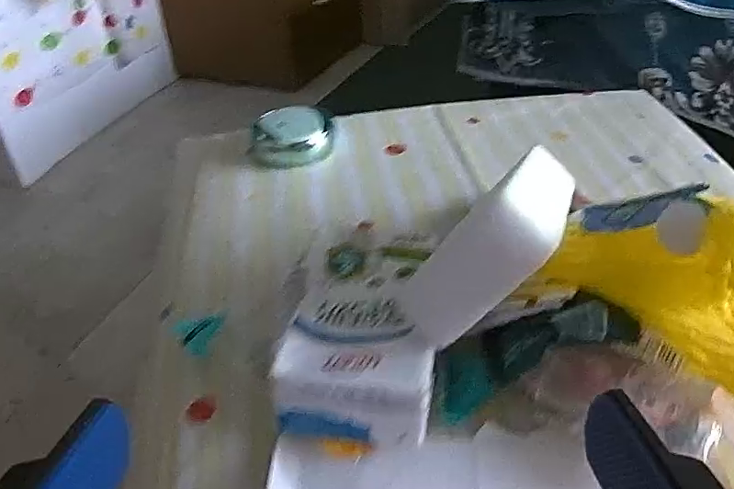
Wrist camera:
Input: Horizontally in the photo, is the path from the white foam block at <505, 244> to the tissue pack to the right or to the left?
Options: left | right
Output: left
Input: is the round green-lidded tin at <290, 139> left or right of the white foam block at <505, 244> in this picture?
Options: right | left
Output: left
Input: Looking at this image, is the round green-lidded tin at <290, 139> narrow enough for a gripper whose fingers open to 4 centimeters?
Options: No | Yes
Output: No
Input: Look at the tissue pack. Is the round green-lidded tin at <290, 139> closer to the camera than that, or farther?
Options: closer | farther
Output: farther
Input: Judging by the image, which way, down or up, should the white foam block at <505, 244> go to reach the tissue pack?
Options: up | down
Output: down
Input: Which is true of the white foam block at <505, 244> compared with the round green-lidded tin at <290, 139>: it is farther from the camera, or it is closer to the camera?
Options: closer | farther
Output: closer
